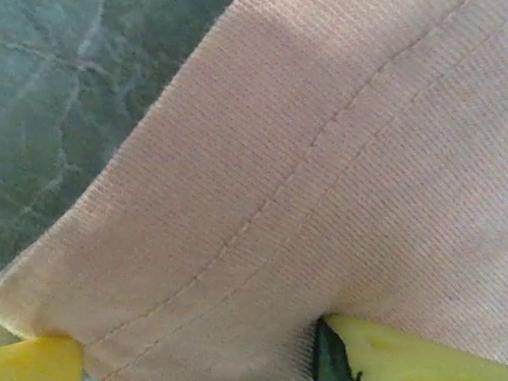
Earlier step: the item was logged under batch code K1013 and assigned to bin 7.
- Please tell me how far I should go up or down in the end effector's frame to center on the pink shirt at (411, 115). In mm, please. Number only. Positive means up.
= +41
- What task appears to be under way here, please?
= Handling a piece of cloth
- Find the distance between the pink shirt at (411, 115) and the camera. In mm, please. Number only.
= 80
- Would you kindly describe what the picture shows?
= A close-up of pale pink fabric with stitched seams lies on a dark, veined surface, with yellow gripper fingers at the bottom edge.
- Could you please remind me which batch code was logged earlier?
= The batch code logged earlier was K1013.
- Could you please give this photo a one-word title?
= Fabric
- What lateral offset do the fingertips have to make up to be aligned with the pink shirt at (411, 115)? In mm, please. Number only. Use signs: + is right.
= +32
